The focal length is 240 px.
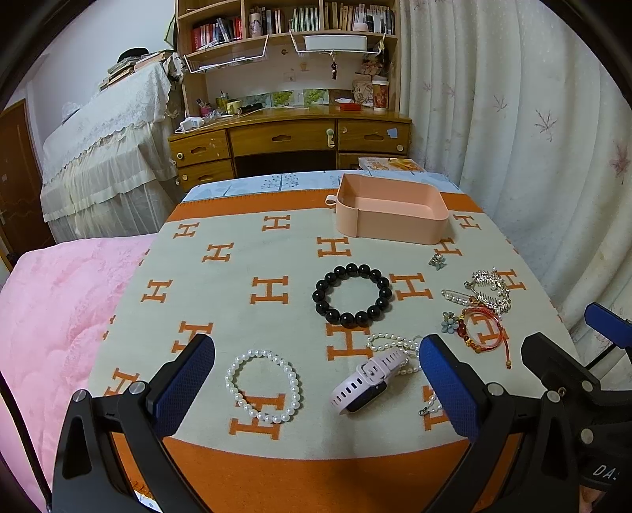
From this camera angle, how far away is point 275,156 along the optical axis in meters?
1.090

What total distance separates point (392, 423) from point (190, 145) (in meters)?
1.280

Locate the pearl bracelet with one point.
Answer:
(262, 386)

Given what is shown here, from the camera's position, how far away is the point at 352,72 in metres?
1.108

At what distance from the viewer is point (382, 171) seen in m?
0.548

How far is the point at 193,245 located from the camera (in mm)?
365

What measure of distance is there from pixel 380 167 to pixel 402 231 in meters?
0.591

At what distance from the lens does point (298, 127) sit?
37.20 inches

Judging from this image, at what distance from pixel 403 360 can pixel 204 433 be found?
188mm

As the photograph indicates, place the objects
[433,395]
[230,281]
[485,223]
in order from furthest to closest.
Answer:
[485,223]
[230,281]
[433,395]

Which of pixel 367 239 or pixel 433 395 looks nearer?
pixel 433 395

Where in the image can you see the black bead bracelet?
(353, 295)

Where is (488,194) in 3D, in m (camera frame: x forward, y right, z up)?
(0.544, 0.499, 0.210)

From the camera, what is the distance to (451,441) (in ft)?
0.485

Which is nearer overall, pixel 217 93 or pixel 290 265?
pixel 290 265

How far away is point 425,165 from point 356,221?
805mm

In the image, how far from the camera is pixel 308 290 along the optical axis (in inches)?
11.34

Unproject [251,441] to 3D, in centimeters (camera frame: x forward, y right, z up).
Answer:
(16.5, -5.4, -15.0)

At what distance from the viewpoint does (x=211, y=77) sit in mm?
1108
